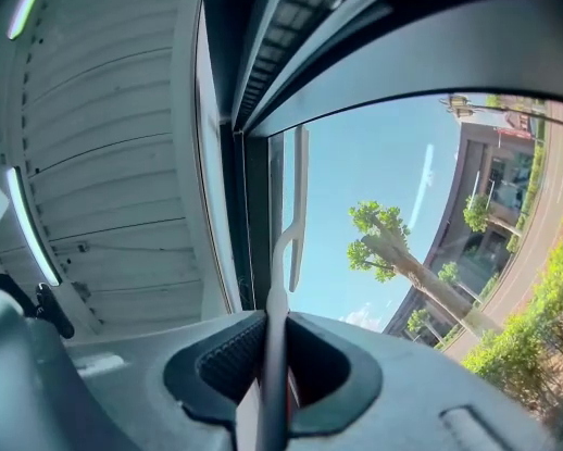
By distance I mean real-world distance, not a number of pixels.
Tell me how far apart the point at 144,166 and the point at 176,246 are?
0.72m

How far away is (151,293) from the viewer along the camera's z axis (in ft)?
4.59

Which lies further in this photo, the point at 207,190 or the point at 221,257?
the point at 221,257

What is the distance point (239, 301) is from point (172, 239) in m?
1.18

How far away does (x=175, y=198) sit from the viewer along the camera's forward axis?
117.6cm

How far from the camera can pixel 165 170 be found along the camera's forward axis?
107.4cm

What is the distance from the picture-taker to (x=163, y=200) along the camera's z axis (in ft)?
3.77

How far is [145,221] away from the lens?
1.15 m

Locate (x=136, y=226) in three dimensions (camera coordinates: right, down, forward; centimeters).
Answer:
(-124.2, 0.1, 113.4)

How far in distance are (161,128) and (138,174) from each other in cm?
39.3

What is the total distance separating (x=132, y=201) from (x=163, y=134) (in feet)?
1.96

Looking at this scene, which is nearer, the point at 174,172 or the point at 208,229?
the point at 208,229

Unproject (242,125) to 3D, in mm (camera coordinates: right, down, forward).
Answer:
(-61, -159, 235)

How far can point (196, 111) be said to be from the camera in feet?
0.77

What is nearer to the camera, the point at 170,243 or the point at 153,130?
the point at 153,130

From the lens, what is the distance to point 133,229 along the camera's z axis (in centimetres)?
113.2

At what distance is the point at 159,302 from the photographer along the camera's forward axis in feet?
4.79

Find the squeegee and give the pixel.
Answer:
(299, 197)
